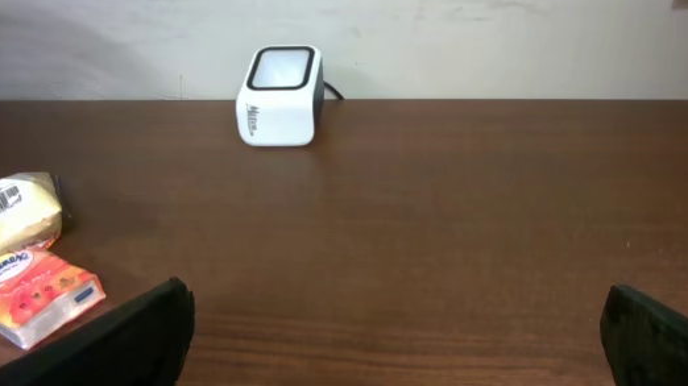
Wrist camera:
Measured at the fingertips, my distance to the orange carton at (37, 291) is 31 cm.
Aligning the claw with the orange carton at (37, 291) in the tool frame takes 24 cm to the left and 14 cm down.
